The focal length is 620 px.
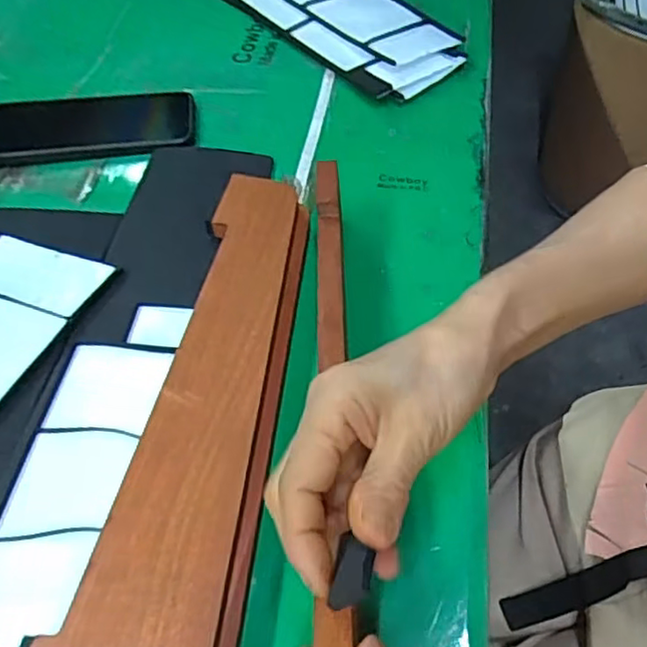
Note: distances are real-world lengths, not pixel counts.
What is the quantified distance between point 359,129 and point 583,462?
349 millimetres

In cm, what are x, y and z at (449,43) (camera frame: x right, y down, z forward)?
(13.1, -28.2, 62.2)

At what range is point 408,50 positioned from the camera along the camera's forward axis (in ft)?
2.009

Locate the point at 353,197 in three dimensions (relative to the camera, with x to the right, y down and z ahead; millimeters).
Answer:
(29, -101, 513)

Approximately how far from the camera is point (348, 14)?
65.9 cm

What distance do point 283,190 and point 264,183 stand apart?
0.049 feet

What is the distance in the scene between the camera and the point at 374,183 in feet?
1.725

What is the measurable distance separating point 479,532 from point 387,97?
1.352 feet

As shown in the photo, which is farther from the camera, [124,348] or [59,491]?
[124,348]

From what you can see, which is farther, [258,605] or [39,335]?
[39,335]

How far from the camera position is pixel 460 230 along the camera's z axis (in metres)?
0.486

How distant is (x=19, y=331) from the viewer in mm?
450

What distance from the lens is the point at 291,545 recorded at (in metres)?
0.221

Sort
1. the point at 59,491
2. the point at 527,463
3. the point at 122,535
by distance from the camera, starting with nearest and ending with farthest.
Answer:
the point at 122,535, the point at 59,491, the point at 527,463

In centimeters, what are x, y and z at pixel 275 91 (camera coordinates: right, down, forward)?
(-3.8, -21.8, 61.5)

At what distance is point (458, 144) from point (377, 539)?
43.2 cm

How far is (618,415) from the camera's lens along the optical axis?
441 mm

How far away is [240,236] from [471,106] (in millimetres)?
282

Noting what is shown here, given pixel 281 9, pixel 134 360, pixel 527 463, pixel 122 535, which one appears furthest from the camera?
pixel 281 9

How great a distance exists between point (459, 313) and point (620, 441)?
23.4 centimetres

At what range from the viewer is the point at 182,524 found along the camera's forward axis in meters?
0.329

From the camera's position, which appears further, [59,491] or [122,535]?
[59,491]

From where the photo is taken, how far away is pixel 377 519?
0.713ft
